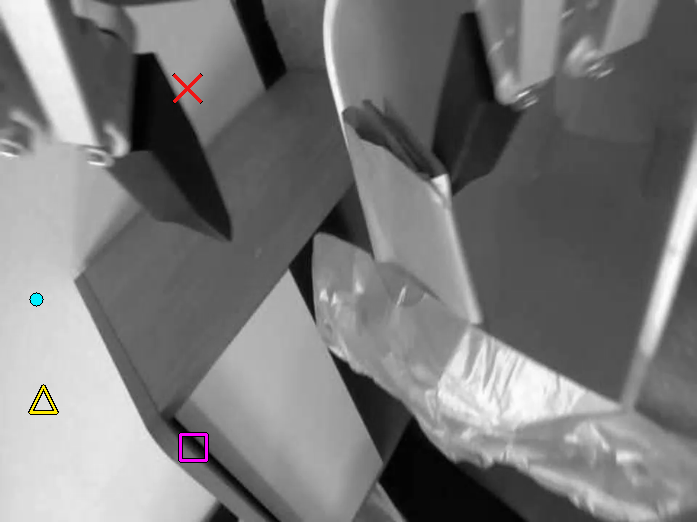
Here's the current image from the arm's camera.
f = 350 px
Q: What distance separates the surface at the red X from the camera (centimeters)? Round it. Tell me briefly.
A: Its depth is about 57 cm.
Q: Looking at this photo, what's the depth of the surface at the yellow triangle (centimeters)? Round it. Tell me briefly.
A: Depth: 51 cm.
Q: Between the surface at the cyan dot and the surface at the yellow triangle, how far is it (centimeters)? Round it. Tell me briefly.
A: About 12 cm, straight-line.
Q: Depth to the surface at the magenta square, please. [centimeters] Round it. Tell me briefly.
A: Approximately 31 cm.
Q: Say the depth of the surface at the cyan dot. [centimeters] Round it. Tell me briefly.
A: It's about 48 cm away.
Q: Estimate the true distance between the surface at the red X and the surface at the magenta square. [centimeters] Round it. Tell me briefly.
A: Best guess: 44 cm.
